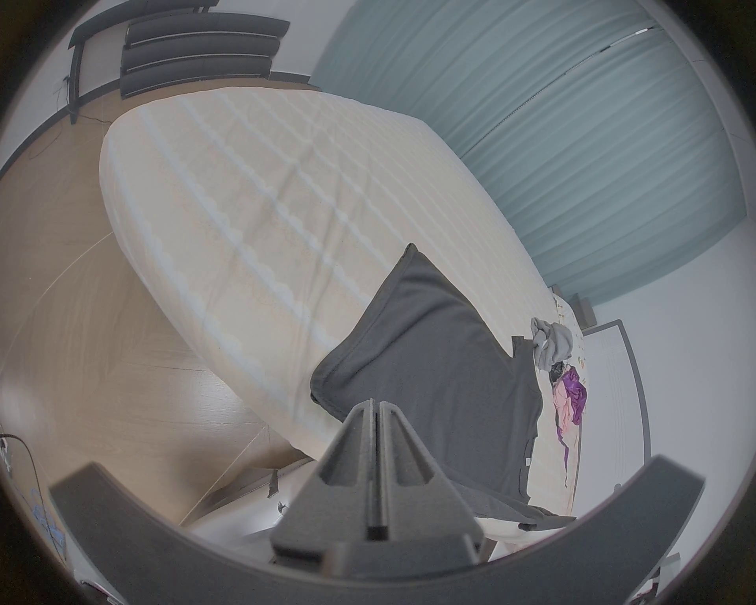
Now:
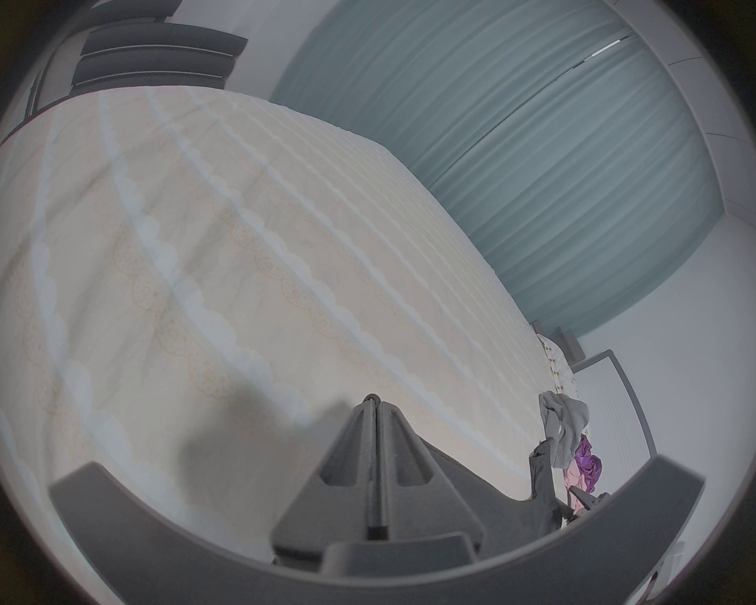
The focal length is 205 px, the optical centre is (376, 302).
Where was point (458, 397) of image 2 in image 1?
[459, 266]
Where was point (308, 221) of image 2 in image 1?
[393, 181]
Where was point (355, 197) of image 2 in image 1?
[409, 169]
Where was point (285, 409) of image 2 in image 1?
[396, 234]
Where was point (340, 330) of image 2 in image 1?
[410, 221]
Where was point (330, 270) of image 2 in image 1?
[404, 201]
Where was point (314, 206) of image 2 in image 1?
[393, 174]
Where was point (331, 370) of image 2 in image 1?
[408, 230]
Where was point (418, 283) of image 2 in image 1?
[442, 215]
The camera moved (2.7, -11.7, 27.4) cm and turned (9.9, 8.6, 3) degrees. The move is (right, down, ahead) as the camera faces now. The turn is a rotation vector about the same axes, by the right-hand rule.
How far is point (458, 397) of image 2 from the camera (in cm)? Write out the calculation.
Match in image 1: (459, 266)
Lens distortion: too large to triangulate
Depth by eye ~ 20.8 cm
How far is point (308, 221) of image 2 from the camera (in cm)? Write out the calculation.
Match in image 1: (393, 181)
Lens distortion: too large to triangulate
Depth by eye ~ 19.2 cm
